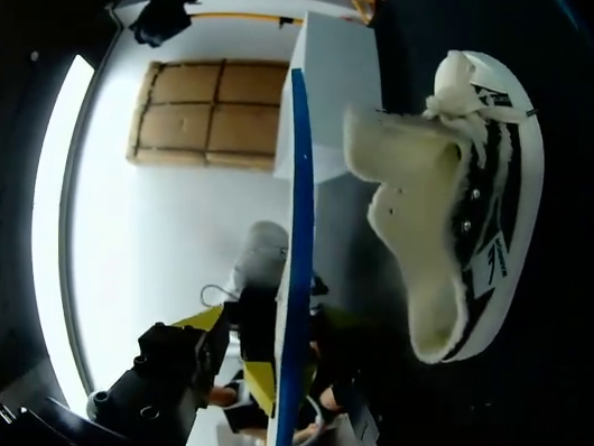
<question>Looking at this photo, what's the depth of the shoe at (470, 215)?</question>
<answer>Approx. 0.10 metres</answer>
<question>What's the difference between how far point (207, 136) is and how far point (388, 297) is from the camera?</question>
<answer>Approx. 1.04 metres</answer>
<question>How far is point (102, 81) from where the picture was taken?</question>
<answer>Approx. 1.24 metres</answer>
<question>How far back from the lens is point (72, 192)?</question>
<answer>Approx. 1.24 metres</answer>
<question>Quick one: depth of point (126, 223)?</question>
<answer>Approx. 1.36 metres</answer>
<question>If I'm looking through this camera, how far away is point (72, 247)?</question>
<answer>Approx. 1.25 metres</answer>
<question>Depth of point (354, 43) from the viewer?</question>
<answer>Approx. 0.34 metres</answer>
<question>what is distance between the shoe at (470, 215) and point (126, 223)</question>
<answer>Approx. 1.80 metres</answer>
